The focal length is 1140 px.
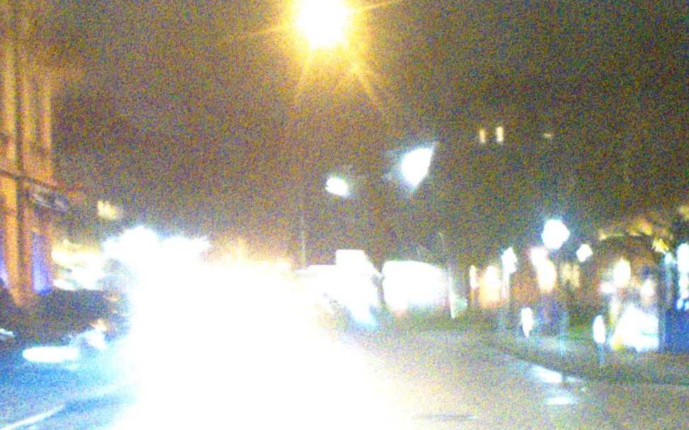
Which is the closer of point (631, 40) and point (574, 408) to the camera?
point (574, 408)

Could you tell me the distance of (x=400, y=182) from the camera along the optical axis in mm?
48325

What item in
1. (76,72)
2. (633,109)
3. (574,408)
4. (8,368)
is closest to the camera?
(574,408)

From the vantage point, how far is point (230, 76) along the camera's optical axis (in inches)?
1867

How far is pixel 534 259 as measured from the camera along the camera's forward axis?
3744cm

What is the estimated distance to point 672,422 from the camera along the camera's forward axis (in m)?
11.9

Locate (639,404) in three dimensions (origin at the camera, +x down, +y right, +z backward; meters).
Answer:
(2.21, 3.60, -13.77)

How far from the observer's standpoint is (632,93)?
30.3 metres

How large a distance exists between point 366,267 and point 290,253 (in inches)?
122

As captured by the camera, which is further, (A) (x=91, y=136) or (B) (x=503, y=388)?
(A) (x=91, y=136)

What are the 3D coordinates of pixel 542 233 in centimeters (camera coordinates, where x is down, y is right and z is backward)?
(57, 650, -3738)

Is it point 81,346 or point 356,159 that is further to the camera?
point 356,159

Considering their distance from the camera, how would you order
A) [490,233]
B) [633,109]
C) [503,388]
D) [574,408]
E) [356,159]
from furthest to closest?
1. [356,159]
2. [490,233]
3. [633,109]
4. [503,388]
5. [574,408]

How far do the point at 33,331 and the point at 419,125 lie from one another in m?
29.7

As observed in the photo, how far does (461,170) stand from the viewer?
47.3 meters

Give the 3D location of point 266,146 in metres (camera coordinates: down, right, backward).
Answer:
(-2.94, -3.49, -51.79)

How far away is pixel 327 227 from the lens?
46760 mm

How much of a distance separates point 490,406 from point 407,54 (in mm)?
35612

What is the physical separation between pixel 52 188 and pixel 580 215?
15320mm

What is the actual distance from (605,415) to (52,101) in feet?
84.5

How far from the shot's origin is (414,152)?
48.4 metres

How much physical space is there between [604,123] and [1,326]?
18.0m

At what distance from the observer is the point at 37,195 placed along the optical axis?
31.9m
